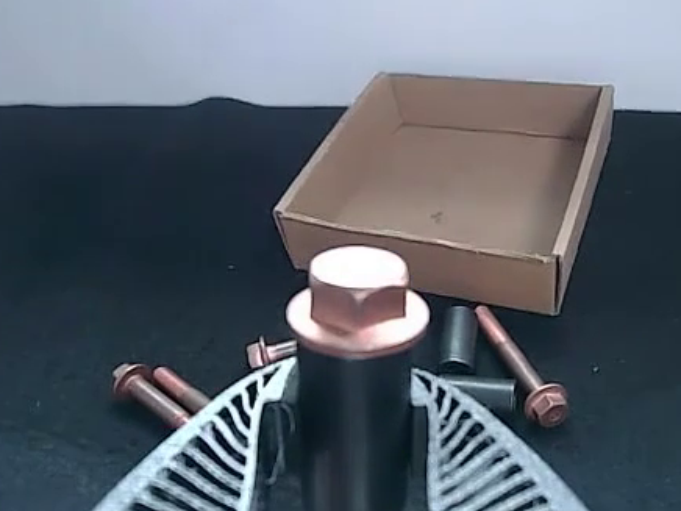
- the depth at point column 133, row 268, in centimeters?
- Approximately 48.3 centimeters
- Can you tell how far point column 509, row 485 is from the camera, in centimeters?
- Approximately 9.7 centimeters
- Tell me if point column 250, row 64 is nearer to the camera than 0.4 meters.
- No
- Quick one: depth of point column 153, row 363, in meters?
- Approximately 0.412 meters
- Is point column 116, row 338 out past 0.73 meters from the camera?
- No
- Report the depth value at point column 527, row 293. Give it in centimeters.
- Approximately 36.0 centimeters
